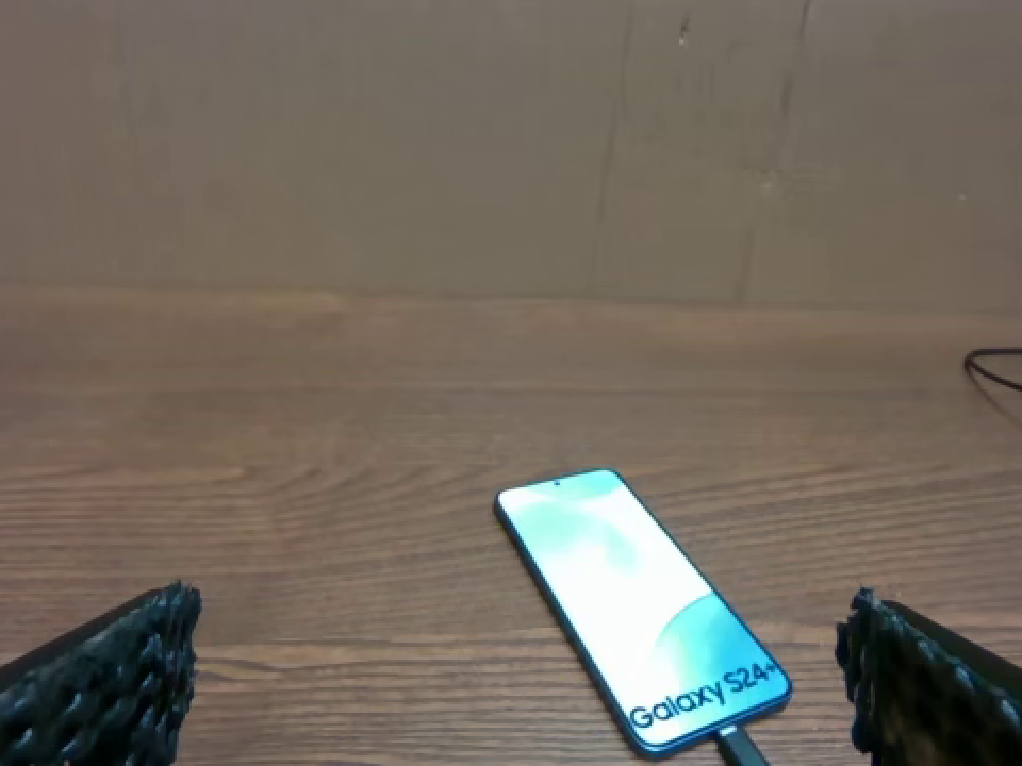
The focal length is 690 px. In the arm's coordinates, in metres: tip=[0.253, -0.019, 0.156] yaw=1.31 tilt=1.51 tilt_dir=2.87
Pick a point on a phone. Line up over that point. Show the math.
Phone: at (644, 607)
Spot straight below the gripper: below the image
Gap right in the image ≈ 0.069 m
Gap up in the image ≈ 0.154 m
Image right, in the arm's axes = (cos(yaw), sin(yaw)) = (cos(1.31), sin(1.31)) = (0.258, 0.966)
Image up, in the arm's axes = (-sin(yaw), cos(yaw)) = (-0.966, 0.258)
Move = gap right × image right + gap up × image up = 0.069 × (0.258, 0.966) + 0.154 × (-0.966, 0.258) = (-0.131, 0.106) m
Goal = tip + move = (0.253, -0.019) + (-0.131, 0.106) = (0.122, 0.087) m
Length of the move = √((-0.131)² + 0.106²) = 0.169 m
Lined up before the move (within 0.02 m)? 0.169 ≥ 0.02, so no
